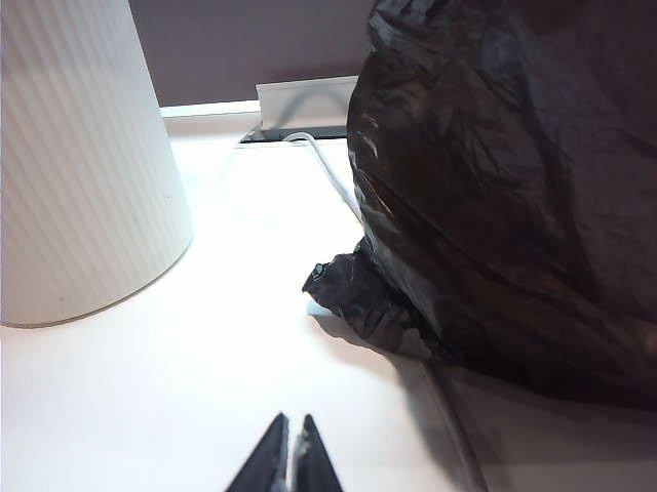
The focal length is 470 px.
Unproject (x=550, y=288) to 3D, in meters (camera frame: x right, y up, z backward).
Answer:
(0.083, -0.017, -0.179)

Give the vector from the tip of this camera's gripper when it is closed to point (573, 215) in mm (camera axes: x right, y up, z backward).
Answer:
(82, 46, -47)

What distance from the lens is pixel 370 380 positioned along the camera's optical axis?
27.5 cm

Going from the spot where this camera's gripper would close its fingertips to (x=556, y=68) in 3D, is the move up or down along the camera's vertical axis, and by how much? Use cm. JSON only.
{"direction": "up", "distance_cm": 8.0}

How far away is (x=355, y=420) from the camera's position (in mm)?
253

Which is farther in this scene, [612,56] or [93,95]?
[93,95]

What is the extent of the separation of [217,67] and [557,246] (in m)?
0.697

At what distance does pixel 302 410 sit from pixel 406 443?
0.201ft

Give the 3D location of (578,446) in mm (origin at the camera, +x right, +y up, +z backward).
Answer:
(116, -96, -222)

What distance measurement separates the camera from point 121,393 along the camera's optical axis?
29.8cm

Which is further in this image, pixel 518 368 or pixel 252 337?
pixel 252 337

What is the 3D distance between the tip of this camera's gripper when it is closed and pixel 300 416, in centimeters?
17.7

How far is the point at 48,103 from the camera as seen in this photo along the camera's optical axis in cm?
29.4

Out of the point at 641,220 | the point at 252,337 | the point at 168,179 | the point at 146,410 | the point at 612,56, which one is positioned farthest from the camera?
the point at 168,179

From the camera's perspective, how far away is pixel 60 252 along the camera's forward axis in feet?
1.112

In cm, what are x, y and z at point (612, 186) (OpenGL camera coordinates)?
(7.3, 1.5, -12.3)

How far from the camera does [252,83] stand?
742 millimetres

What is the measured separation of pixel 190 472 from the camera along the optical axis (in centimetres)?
24.4

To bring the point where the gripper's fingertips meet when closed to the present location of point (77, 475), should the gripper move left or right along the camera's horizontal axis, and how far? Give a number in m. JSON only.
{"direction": "left", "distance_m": 0.130}

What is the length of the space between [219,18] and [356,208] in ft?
1.424

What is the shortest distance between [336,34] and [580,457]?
60.7 centimetres

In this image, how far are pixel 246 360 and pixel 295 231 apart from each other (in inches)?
6.28

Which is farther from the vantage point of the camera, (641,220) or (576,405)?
(576,405)

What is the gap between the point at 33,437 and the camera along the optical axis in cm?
27.9

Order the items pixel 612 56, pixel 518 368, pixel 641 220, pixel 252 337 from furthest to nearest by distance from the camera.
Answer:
1. pixel 252 337
2. pixel 518 368
3. pixel 641 220
4. pixel 612 56

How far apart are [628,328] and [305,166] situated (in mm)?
434

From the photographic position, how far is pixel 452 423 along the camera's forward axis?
0.241 meters
